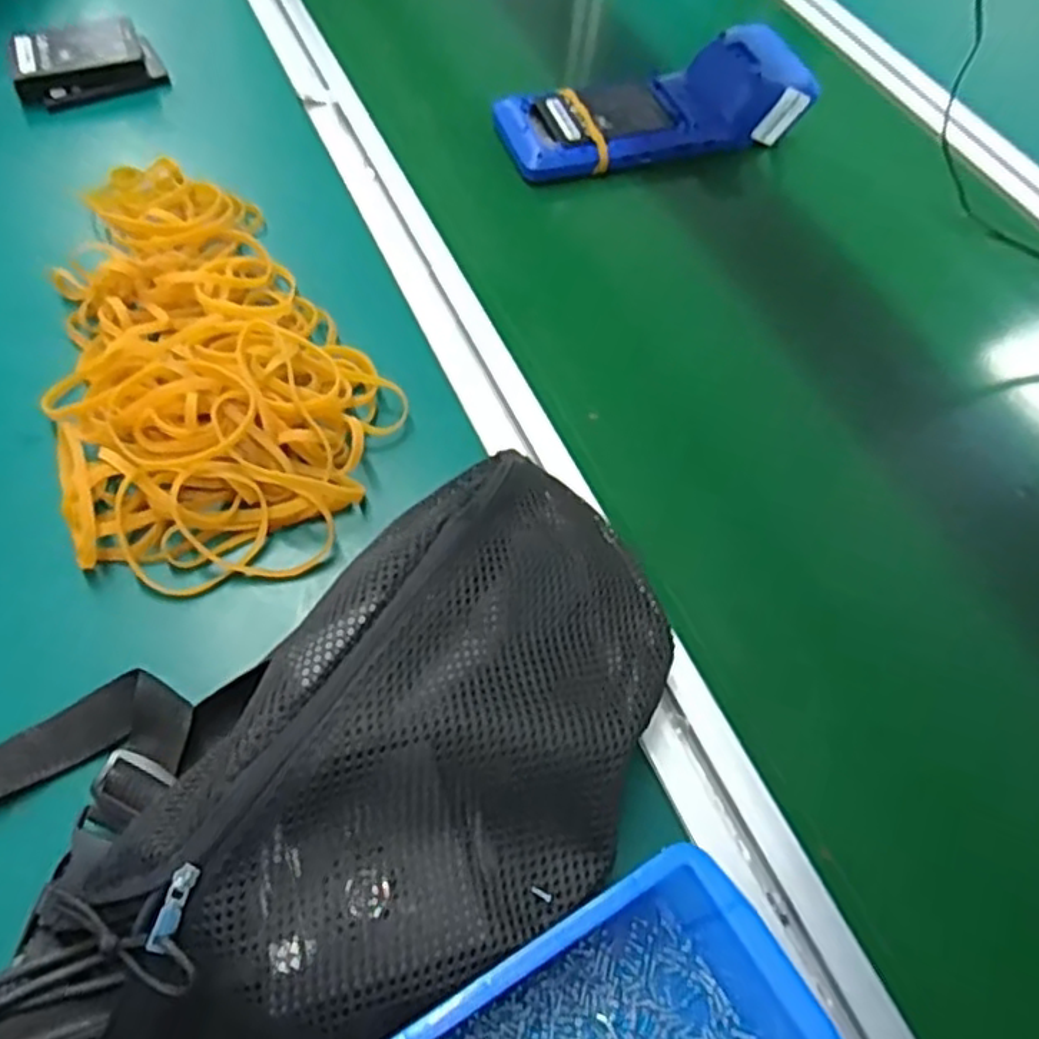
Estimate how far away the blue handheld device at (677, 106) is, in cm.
60.0
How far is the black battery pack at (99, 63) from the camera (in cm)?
62.0
